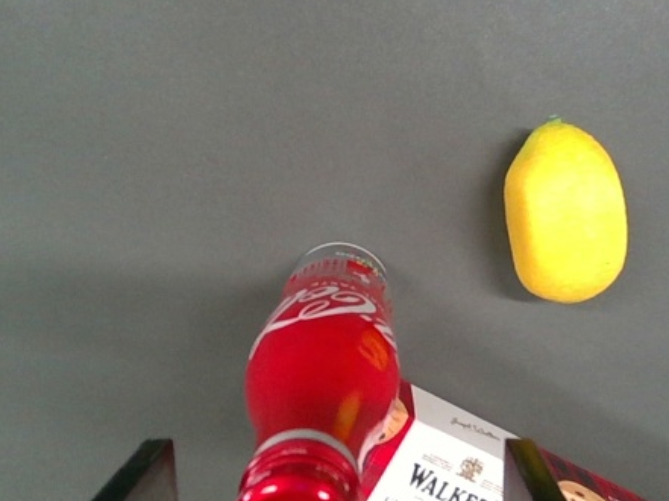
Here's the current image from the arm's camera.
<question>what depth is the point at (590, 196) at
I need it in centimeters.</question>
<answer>Estimated at 24.2 centimeters.</answer>
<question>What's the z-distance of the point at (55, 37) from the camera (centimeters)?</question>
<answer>28.2 centimeters, roughly.</answer>
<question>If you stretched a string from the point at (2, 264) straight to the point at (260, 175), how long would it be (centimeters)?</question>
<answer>The distance is about 14.0 centimeters.</answer>
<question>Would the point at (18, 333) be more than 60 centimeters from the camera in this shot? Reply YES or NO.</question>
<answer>NO</answer>
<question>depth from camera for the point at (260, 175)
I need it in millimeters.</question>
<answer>Estimated at 292 millimeters.</answer>
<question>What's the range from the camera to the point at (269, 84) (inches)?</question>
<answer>That's 11.2 inches.</answer>
